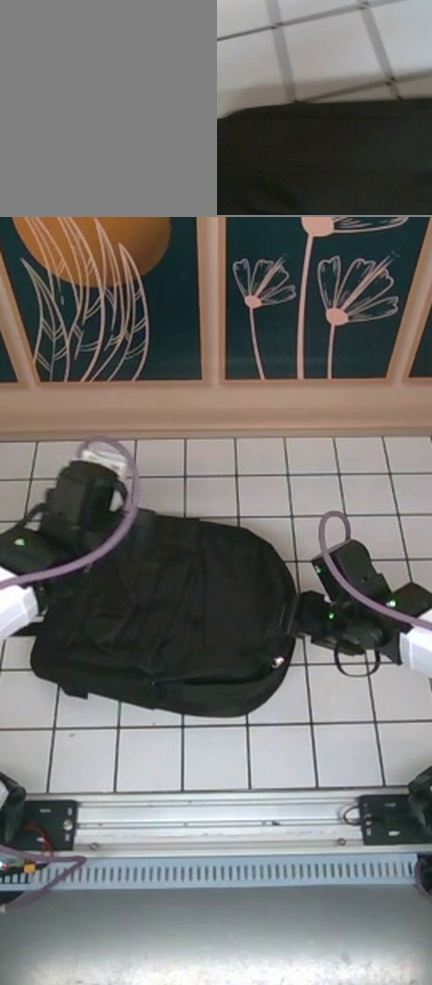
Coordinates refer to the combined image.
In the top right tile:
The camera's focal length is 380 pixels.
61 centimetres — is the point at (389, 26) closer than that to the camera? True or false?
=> True.
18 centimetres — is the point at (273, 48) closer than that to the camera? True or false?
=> False.
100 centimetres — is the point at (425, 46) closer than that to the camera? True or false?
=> True.
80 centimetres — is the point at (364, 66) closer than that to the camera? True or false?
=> True.
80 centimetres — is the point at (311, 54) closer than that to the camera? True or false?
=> True.
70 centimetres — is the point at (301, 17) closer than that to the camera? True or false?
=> True.
